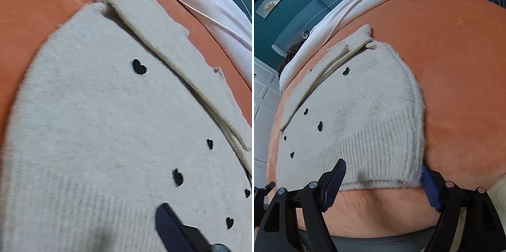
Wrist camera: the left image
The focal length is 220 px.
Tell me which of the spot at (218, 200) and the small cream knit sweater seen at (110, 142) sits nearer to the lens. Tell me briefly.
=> The small cream knit sweater seen at (110, 142), I think.
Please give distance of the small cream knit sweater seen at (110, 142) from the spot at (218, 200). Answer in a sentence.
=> It's about 19.9 centimeters.
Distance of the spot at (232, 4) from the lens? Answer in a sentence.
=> That's 106.0 centimeters.
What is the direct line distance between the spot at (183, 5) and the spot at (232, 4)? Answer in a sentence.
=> My estimate is 51.5 centimeters.
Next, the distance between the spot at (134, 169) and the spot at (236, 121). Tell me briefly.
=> roughly 38.8 centimeters
